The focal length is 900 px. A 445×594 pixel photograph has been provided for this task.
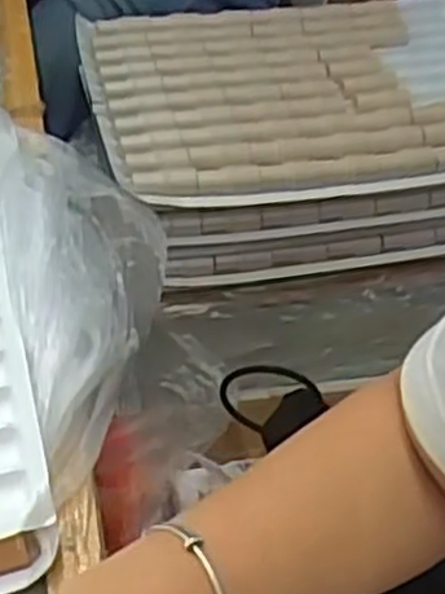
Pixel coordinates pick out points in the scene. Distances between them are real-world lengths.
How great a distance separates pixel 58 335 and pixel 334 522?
20.3 cm

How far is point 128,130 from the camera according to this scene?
0.849 meters

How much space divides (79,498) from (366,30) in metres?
0.711

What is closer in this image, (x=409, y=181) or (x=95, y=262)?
(x=95, y=262)

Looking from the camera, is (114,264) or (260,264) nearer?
(114,264)

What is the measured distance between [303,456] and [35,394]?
170 millimetres

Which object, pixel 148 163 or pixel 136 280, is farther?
pixel 148 163

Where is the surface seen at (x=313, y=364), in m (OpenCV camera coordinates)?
(0.104, 0.077, 1.011)

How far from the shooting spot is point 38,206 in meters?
0.562

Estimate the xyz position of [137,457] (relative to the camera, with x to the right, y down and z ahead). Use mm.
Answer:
(-69, 132, 730)

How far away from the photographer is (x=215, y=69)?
93.7cm

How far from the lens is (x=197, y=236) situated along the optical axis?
85.2cm

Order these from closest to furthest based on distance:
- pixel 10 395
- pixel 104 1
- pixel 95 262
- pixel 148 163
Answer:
1. pixel 10 395
2. pixel 95 262
3. pixel 148 163
4. pixel 104 1

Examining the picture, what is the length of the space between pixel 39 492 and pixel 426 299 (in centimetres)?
59.5

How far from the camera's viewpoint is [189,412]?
0.770 m

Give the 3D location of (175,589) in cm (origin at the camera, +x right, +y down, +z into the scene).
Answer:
(-1.8, 11.4, 34.3)

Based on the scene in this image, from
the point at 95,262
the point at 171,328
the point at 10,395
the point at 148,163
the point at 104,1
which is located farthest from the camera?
the point at 104,1

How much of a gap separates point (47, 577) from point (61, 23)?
760 millimetres

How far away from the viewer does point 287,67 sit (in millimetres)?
953

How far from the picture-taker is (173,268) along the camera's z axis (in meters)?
0.872

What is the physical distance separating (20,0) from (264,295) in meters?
0.351

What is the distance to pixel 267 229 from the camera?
86.3 cm

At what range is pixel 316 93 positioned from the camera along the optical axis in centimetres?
92.1
